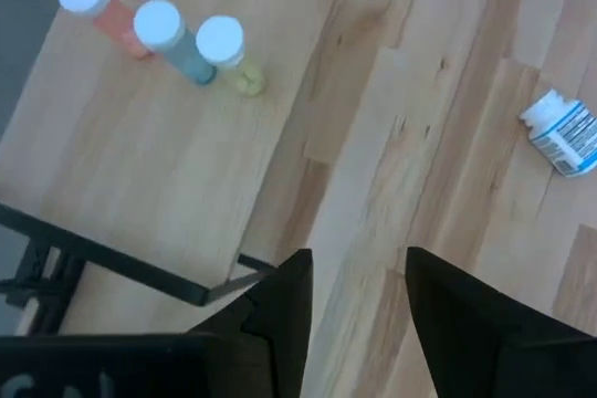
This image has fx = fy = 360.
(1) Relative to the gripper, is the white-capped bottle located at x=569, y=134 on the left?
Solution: No
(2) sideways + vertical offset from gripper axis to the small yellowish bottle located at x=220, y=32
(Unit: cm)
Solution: left 6.8, up 7.6
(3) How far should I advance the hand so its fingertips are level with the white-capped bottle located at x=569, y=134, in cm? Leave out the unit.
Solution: 25.0
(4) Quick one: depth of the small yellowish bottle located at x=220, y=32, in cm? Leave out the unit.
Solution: 19.2
